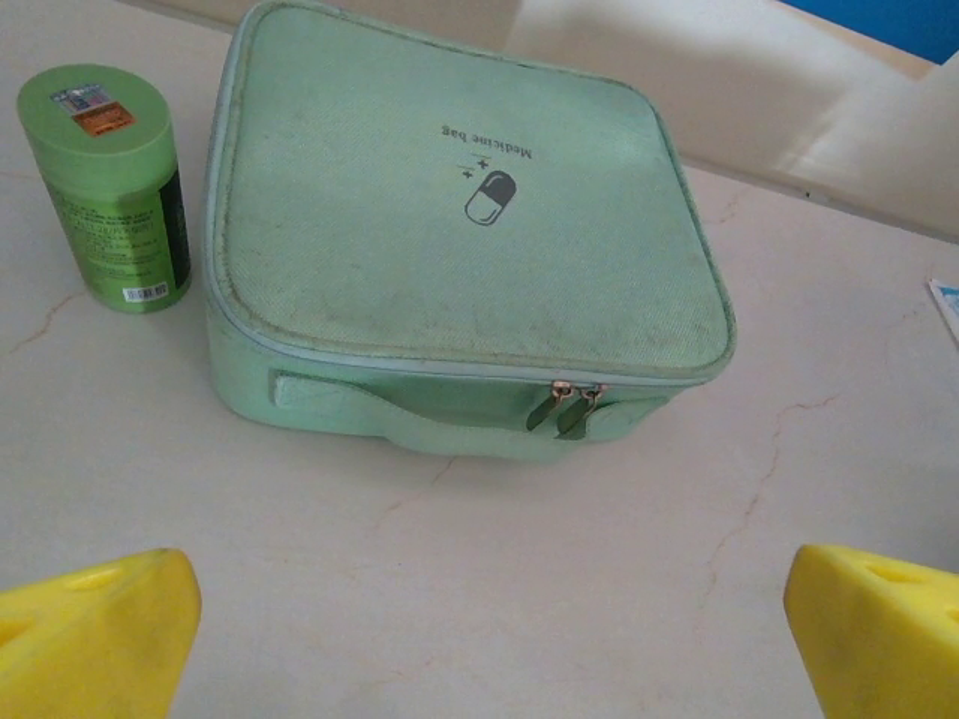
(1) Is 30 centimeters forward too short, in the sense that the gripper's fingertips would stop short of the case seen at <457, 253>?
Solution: No.
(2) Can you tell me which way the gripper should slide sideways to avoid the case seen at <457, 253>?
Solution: right
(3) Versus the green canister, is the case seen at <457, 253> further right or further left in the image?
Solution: right
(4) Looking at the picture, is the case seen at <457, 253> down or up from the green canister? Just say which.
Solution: down
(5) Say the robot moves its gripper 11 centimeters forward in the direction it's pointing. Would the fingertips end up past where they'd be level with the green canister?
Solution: No.
